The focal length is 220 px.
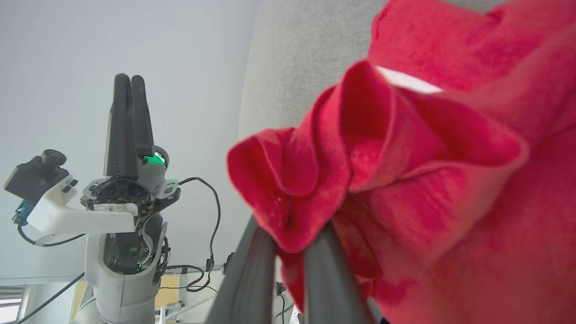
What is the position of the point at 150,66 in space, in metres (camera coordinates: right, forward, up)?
(-0.347, 0.551, 0.238)

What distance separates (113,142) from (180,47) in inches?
19.18

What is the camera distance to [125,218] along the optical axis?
6.83 inches

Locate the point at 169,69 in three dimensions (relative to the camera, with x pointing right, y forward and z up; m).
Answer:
(-0.303, 0.564, 0.236)

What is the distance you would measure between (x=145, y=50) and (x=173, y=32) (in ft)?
0.275

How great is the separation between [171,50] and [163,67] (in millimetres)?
49

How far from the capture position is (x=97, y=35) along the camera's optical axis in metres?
0.502

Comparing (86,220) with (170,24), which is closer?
(86,220)

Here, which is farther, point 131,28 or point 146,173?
point 131,28

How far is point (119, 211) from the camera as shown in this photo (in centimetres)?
17.3

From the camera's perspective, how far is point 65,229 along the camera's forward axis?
160 millimetres

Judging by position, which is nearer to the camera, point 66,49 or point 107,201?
point 107,201

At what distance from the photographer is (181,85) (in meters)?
0.582

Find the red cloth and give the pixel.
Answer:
[427,179]

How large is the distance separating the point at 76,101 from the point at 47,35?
0.157 metres

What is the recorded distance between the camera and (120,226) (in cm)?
17.4

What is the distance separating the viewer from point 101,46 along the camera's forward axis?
511 mm

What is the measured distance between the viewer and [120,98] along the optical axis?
0.179 metres
